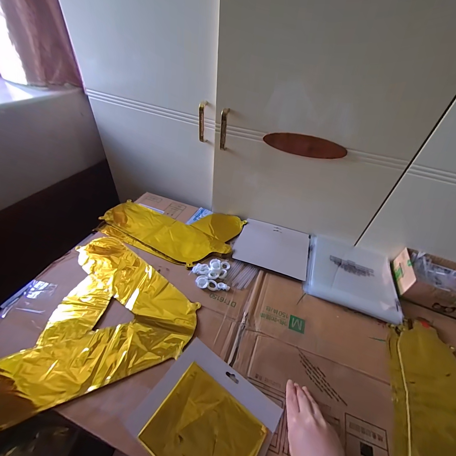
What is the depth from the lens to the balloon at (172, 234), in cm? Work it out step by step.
Opposite edges: (99, 217), (236, 236)
Real span across the line of sight ≈ 41.5 cm
Apparent span = √((236 − 99)² + (236 − 217)²) = 138 px
Focal length ≈ 220 px
Distance = focal length × real span / apparent span = 220 × 41.5 / 138 = 66.2 cm
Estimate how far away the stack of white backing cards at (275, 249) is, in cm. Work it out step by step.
Opposite edges: (234, 242), (307, 266)
Real span across the line of sight ≈ 22.1 cm
Apparent span = √((307 − 234)² + (266 − 242)²) = 77 px
Distance = focal length × real span / apparent span = 220 × 22.1 / 77 = 63.1 cm
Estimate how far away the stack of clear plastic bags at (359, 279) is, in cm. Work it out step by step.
Opposite edges: (304, 282), (403, 317)
Real span across the line of sight ≈ 27.8 cm
Apparent span = √((403 − 304)² + (317 − 282)²) = 105 px
Distance = focal length × real span / apparent span = 220 × 27.8 / 105 = 58.2 cm
